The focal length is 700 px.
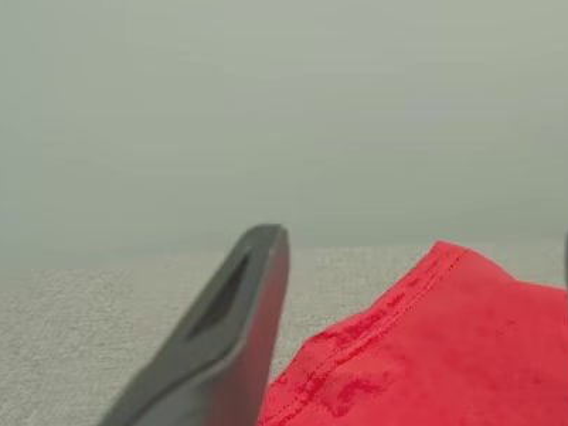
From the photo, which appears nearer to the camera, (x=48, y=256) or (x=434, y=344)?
(x=434, y=344)

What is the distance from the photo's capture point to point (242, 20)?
66.4cm

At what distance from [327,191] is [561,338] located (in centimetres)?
45.4

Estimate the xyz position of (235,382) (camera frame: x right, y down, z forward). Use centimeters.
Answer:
(-0.5, 2.0, 8.1)

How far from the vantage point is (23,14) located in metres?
0.696

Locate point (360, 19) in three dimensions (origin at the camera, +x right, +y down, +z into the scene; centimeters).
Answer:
(7.3, -18.3, 64.4)

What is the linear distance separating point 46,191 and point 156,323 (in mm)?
453

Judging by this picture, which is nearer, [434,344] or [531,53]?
[434,344]

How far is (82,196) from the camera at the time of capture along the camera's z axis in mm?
780

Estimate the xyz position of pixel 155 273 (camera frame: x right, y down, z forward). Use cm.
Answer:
(-7.6, 3.7, 43.7)

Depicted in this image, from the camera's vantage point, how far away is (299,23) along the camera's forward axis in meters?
0.656

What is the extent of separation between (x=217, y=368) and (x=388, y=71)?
61.4 centimetres

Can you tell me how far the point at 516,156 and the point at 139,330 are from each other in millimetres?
454

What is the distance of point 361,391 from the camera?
0.958ft

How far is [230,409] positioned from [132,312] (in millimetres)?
325

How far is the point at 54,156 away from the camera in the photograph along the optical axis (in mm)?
762

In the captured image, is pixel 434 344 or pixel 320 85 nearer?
pixel 434 344

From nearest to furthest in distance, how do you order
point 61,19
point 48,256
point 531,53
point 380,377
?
point 380,377 < point 531,53 < point 61,19 < point 48,256

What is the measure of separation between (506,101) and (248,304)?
2.049 feet

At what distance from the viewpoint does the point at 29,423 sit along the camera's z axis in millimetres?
324

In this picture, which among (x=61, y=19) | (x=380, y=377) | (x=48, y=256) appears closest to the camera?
(x=380, y=377)

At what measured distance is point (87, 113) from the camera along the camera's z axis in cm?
73.4

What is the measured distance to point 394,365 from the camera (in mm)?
297
